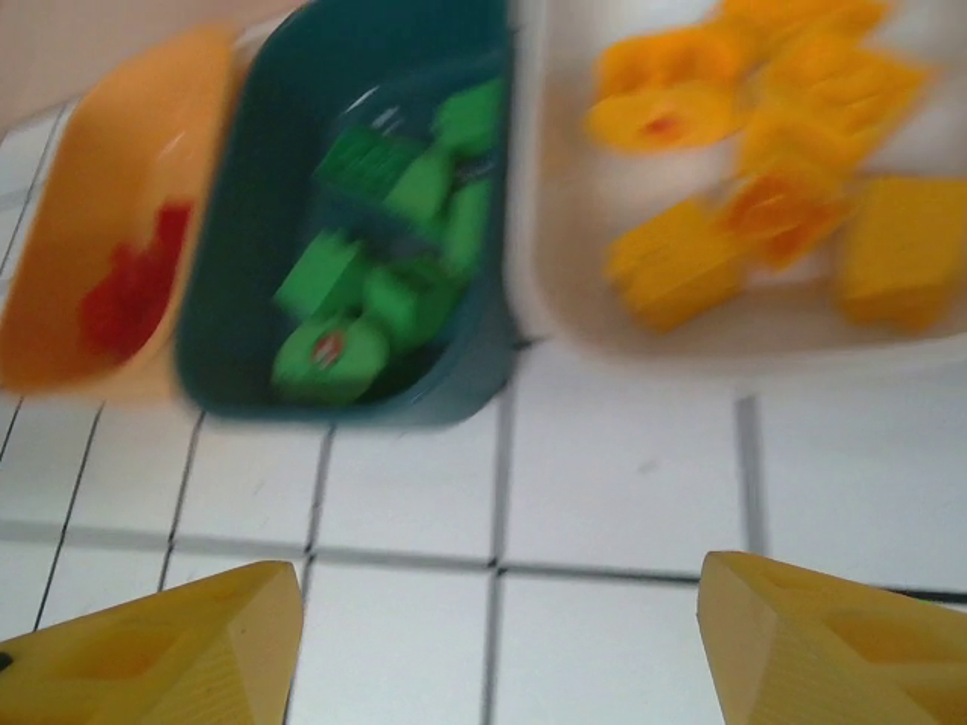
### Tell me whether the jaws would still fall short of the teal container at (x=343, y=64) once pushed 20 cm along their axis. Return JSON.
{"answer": true}

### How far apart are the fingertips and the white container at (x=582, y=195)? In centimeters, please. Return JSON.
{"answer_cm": 21.6}

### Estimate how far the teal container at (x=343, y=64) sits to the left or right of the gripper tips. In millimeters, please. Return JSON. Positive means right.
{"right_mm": -86}

